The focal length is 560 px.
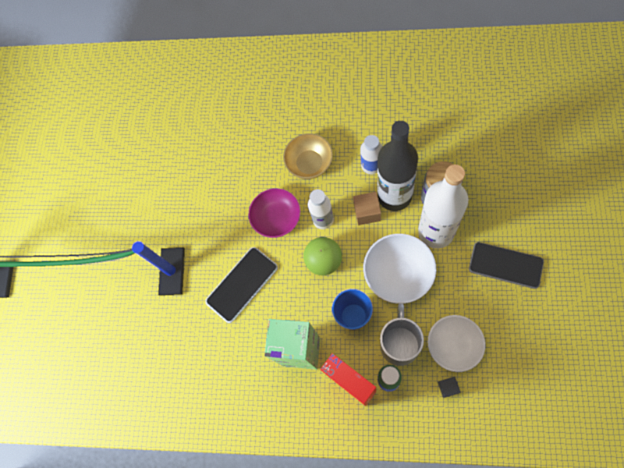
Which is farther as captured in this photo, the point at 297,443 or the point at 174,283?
the point at 174,283

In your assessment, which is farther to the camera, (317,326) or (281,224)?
(281,224)

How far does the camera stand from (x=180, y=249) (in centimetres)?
122.5

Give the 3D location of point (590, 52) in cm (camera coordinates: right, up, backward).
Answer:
(64.1, 41.7, -128.3)

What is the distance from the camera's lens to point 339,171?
125.9 cm

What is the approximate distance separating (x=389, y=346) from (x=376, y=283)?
5.13 inches

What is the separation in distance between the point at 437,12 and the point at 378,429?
1.740 meters

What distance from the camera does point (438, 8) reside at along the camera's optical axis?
2.228m

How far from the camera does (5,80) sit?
1.440 metres

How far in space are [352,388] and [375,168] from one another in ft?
1.641

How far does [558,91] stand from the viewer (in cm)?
126.1

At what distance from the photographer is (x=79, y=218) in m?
1.293

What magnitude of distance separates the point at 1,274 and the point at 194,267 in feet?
1.451

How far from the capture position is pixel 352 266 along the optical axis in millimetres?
1187

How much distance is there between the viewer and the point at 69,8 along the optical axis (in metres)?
2.436

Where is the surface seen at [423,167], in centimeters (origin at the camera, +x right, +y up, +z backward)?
(24.9, 14.8, -123.9)

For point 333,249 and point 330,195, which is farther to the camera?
point 330,195
